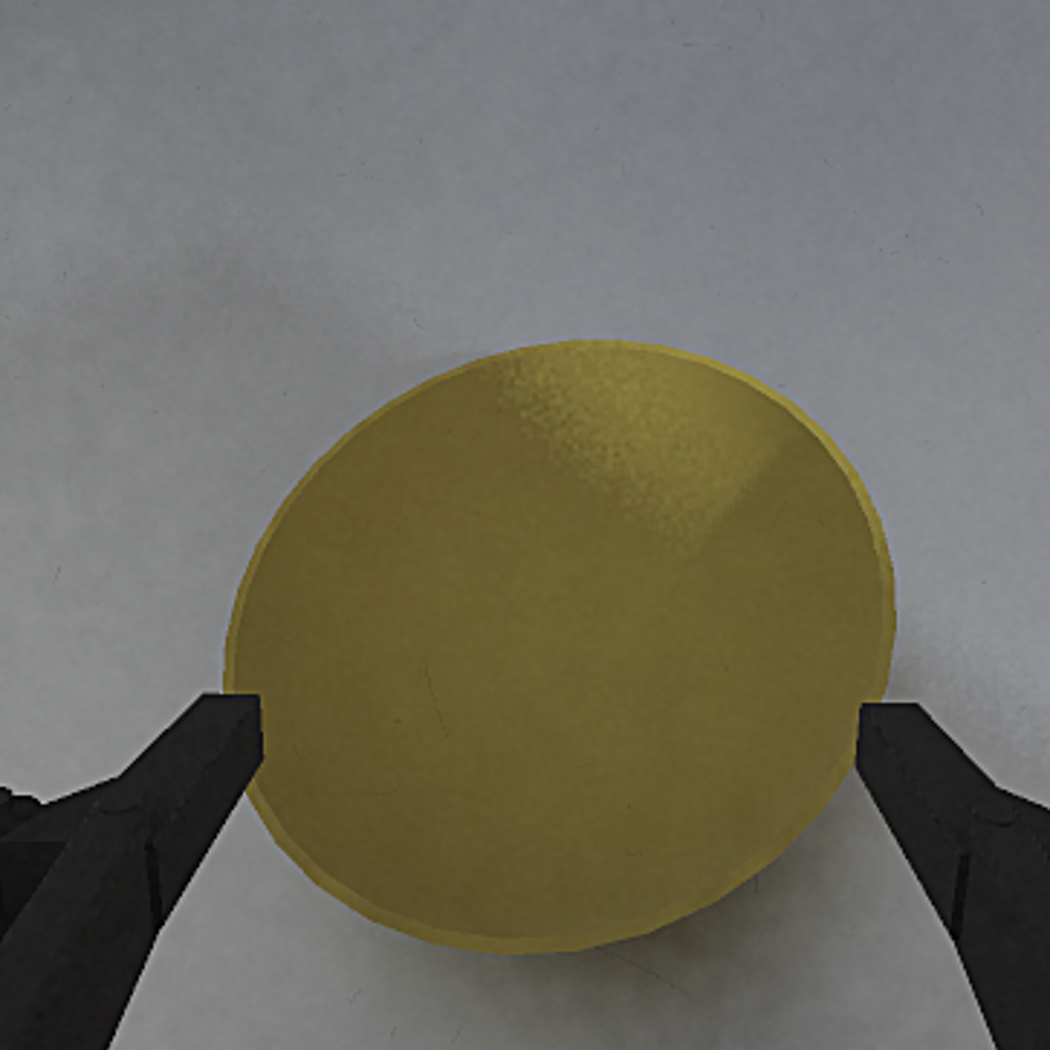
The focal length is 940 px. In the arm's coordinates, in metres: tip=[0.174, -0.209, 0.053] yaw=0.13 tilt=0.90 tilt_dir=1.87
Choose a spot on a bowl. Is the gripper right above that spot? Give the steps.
Bowl: at (562, 646)
Spot straight below the gripper: (639, 883)
Error right in the picture ≈ -0.024 m
Error up in the picture ≈ 0.073 m
Picture right, in the arm's axes = (cos(yaw), sin(yaw)) = (cos(0.13), sin(0.13)) = (0.992, 0.130)
Picture up, in the arm's axes = (-sin(yaw), cos(yaw)) = (-0.130, 0.992)
Move = error right · picture right + error up · picture up = -0.024 · (0.992, 0.130) + 0.073 · (-0.130, 0.992) = (-0.033, 0.069) m
Target = tip + move = (0.174, -0.209) + (-0.033, 0.069) = (0.141, -0.140) m
Length of the move = √((-0.033)² + 0.069²) = 0.076 m
Lined up (within 0.02 m)? 0.076 ≥ 0.02, so no
